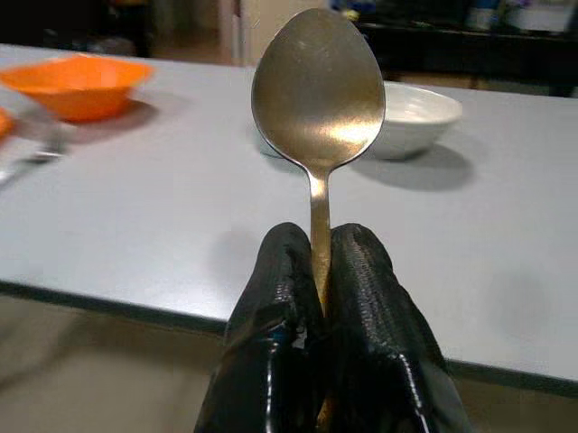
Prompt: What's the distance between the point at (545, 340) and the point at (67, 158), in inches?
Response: about 18.1 inches

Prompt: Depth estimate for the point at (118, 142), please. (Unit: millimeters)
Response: about 443 millimeters

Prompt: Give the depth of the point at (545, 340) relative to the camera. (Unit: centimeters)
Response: about 22.9 centimeters

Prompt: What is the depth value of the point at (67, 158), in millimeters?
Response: about 402 millimeters

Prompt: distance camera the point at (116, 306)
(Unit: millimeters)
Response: about 238 millimeters

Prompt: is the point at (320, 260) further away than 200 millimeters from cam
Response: no

